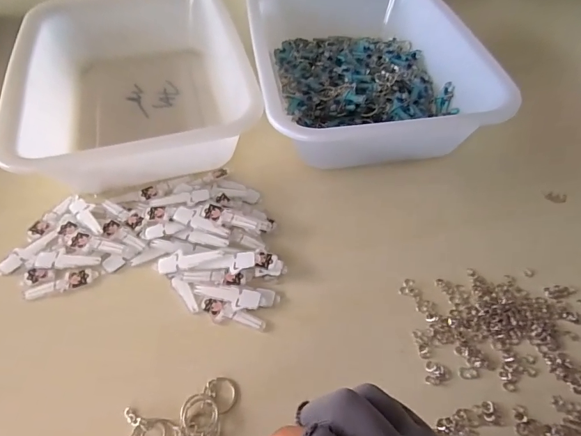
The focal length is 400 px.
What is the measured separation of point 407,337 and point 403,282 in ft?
0.16

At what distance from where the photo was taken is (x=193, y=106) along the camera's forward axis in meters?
0.51

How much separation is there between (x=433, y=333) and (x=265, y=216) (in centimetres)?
17.9

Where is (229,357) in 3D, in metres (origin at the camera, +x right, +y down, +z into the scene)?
(-0.048, 0.108, 0.315)

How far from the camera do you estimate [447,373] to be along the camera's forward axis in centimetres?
30.9

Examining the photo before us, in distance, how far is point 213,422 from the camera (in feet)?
0.93

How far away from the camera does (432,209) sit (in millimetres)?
408

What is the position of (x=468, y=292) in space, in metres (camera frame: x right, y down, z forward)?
(0.153, 0.063, 0.349)

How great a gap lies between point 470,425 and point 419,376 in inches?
1.74

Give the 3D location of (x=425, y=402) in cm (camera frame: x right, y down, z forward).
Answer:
(9.8, 13.3, 29.6)

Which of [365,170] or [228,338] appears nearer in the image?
[228,338]

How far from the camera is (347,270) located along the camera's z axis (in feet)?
1.19

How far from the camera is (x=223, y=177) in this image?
0.43 m

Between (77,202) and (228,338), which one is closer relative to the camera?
(228,338)

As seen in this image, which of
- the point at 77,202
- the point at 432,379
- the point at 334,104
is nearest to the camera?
the point at 432,379

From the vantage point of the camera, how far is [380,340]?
32.5 centimetres

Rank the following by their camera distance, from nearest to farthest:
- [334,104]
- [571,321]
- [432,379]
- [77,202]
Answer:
[432,379] < [571,321] < [77,202] < [334,104]

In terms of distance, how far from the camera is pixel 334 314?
336 millimetres

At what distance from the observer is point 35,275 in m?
0.36

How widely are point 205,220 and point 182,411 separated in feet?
0.53

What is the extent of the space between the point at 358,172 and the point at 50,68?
42.0 cm

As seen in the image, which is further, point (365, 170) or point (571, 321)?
point (365, 170)

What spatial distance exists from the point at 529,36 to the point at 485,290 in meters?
0.68
